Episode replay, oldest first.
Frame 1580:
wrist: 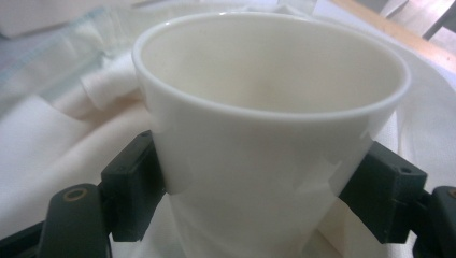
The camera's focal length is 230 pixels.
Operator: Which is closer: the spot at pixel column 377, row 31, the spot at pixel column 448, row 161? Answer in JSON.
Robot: {"value": "spot at pixel column 448, row 161"}
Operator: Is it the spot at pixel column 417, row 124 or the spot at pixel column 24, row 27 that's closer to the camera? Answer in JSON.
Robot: {"value": "spot at pixel column 417, row 124"}
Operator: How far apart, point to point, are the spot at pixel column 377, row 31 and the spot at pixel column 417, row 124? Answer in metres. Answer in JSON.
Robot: {"value_m": 0.255}
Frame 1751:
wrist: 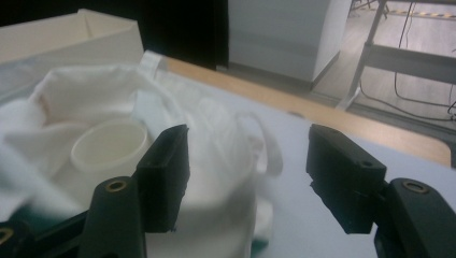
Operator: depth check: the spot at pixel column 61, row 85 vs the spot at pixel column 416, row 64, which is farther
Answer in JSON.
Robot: {"value": "spot at pixel column 416, row 64"}
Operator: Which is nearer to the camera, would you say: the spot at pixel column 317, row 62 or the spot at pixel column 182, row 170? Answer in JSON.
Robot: {"value": "spot at pixel column 182, row 170"}
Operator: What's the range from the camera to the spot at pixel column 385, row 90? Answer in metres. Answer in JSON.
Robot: {"value_m": 1.769}
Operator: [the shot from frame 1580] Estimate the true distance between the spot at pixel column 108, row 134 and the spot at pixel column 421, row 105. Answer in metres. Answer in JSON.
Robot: {"value_m": 0.165}
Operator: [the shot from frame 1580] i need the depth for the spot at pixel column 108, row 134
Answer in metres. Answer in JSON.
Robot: {"value_m": 0.120}
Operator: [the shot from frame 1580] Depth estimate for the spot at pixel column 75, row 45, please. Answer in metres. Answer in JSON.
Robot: {"value_m": 0.124}
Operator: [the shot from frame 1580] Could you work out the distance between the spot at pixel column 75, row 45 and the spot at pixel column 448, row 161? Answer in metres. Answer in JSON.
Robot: {"value_m": 0.193}
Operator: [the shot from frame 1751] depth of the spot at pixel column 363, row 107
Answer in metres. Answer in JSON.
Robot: {"value_m": 1.610}
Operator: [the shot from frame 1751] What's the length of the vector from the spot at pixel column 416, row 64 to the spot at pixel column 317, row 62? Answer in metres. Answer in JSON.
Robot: {"value_m": 0.582}
